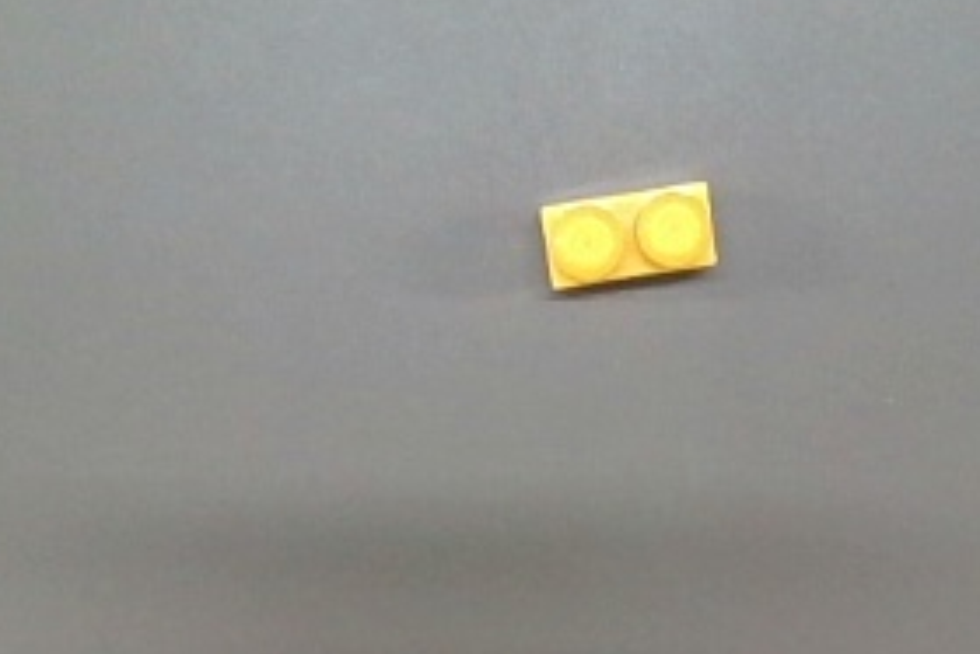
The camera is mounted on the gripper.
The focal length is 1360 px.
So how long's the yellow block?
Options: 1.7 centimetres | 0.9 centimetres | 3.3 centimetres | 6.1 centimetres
6.1 centimetres
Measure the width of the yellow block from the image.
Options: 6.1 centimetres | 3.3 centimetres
3.3 centimetres
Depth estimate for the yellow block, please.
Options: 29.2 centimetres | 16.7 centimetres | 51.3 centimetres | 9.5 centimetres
51.3 centimetres
